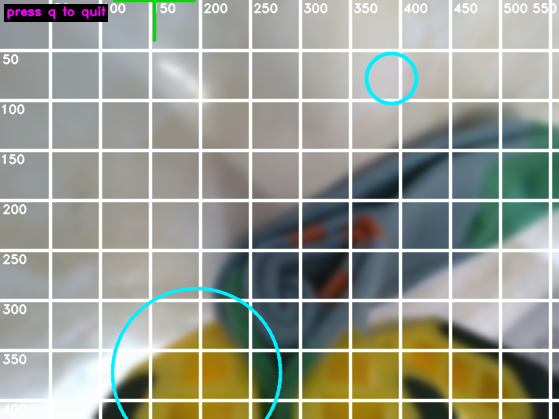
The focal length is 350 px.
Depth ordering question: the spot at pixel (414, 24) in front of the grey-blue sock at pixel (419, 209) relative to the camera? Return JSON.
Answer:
{"estimate": true}
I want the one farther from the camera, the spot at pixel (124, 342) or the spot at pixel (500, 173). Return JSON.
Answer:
{"estimate": "spot at pixel (500, 173)"}
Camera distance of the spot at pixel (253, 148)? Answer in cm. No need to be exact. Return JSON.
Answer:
{"estimate_cm": 7}
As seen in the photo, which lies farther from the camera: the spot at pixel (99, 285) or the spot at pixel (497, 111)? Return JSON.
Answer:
{"estimate": "spot at pixel (497, 111)"}
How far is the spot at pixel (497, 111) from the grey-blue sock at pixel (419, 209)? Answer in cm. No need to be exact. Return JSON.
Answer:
{"estimate_cm": 5}
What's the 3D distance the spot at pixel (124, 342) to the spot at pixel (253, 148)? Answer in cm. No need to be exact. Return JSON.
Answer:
{"estimate_cm": 6}
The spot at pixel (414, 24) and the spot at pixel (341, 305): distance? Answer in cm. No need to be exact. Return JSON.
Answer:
{"estimate_cm": 7}
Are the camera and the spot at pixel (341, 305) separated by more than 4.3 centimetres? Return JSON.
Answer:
{"estimate": true}
